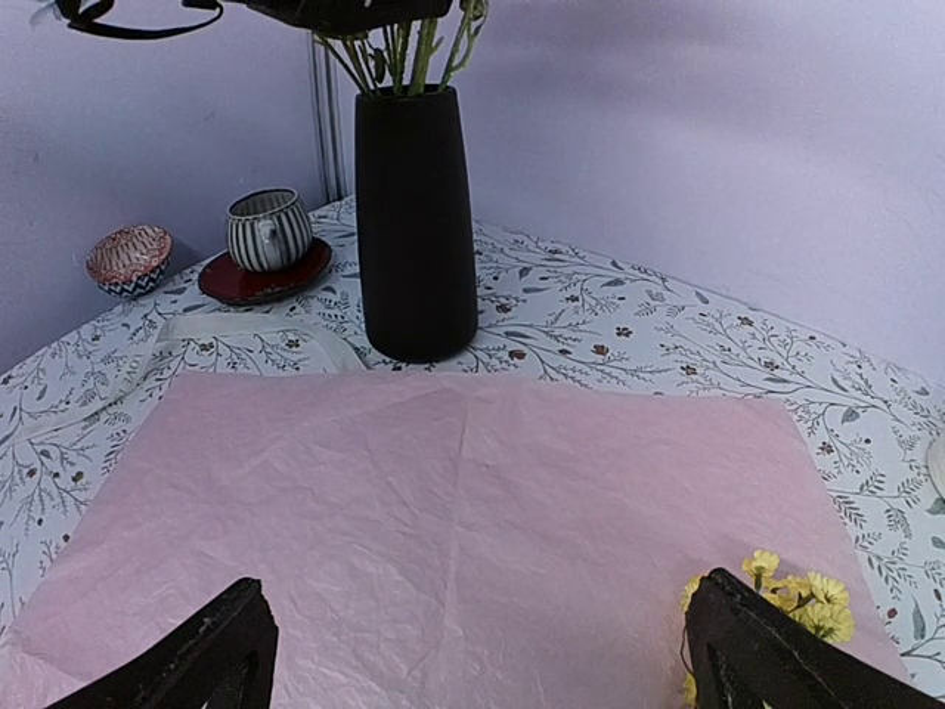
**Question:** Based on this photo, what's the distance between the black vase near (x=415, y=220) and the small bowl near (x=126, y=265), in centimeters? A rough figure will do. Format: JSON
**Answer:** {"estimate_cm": 46}

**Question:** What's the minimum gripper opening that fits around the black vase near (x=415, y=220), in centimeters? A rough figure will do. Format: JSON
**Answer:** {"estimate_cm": 9}

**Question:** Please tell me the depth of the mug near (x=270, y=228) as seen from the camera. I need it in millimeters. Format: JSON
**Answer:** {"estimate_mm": 466}

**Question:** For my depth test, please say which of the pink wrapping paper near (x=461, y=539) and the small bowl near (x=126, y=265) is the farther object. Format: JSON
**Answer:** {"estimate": "small bowl"}

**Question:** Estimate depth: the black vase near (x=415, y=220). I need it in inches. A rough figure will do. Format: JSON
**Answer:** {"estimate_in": 14}

